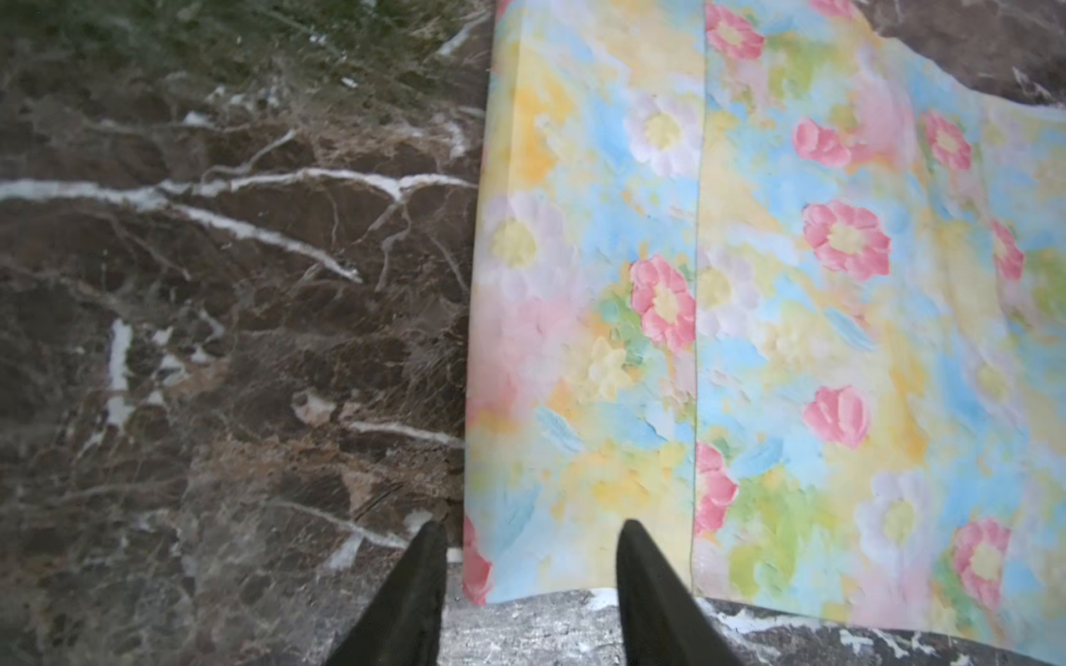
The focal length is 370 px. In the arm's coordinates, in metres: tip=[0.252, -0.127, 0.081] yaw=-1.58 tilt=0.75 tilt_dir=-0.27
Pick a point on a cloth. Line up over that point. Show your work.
Cloth: pixel (768, 303)
Going straight down, the gripper lands at: (496, 505)
Offset right in the image ≈ 0.146 m
Offset up in the image ≈ 0.089 m
Image right, in the arm's axes = (cos(yaw), sin(yaw)) = (cos(-1.58), sin(-1.58)) = (-0.009, -1.000)
Image up, in the arm's axes = (-sin(yaw), cos(yaw)) = (1.000, -0.009)
Move = offset right × image right + offset up × image up = 0.146 × (-0.009, -1.000) + 0.089 × (1.000, -0.009) = (0.088, -0.147) m
Target = tip + move = (0.252, -0.127) + (0.088, -0.147) = (0.340, -0.274) m
Length of the move = √(0.088² + (-0.147)²) = 0.171 m
Lined up before the move (within 0.02 m)? 0.171 ≥ 0.02, so no
